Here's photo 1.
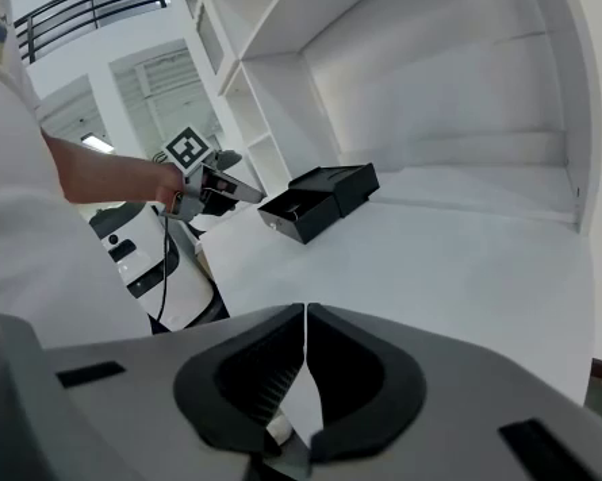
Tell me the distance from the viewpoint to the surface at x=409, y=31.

294 mm

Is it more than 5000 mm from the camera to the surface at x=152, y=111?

Nope

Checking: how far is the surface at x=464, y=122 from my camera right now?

340 mm

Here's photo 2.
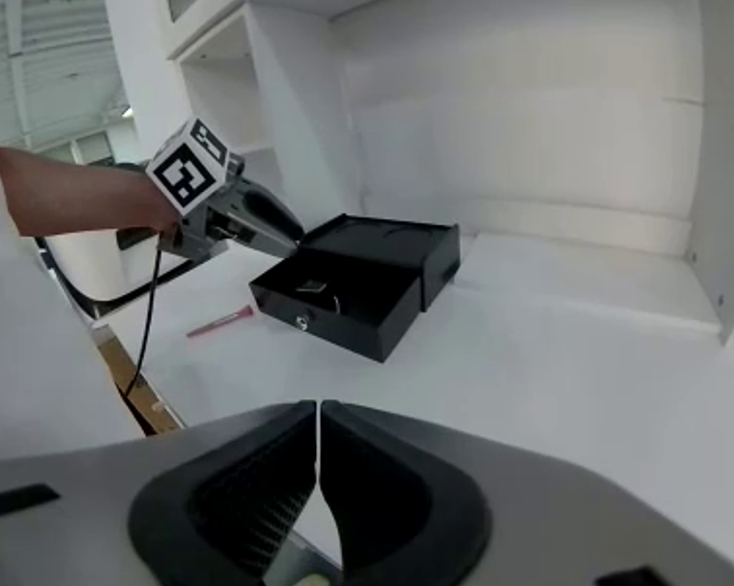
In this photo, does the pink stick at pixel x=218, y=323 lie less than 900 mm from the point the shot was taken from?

Yep

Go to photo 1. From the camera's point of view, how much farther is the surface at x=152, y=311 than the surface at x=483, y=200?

794 mm

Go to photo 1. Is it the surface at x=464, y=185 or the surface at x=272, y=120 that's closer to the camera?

The surface at x=464, y=185

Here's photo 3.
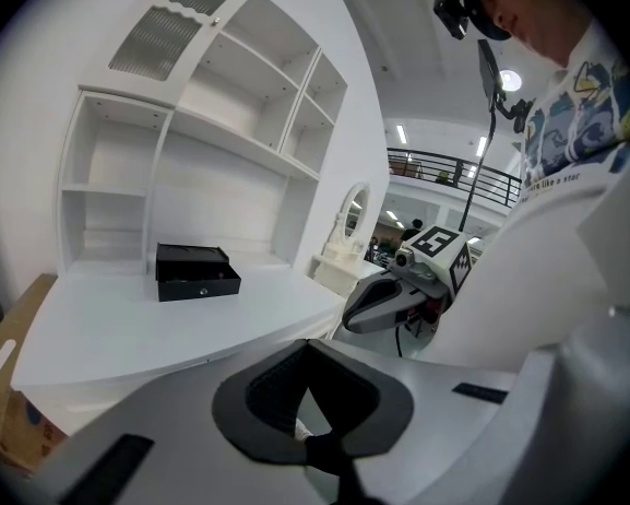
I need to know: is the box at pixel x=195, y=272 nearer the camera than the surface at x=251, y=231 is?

Yep

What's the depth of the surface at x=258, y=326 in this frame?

380 mm

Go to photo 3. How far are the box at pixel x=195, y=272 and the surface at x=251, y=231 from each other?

474 mm

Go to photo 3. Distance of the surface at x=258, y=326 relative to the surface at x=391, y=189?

4507 mm

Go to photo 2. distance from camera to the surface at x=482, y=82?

449 mm

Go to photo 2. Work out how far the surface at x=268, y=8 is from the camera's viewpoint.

355 mm

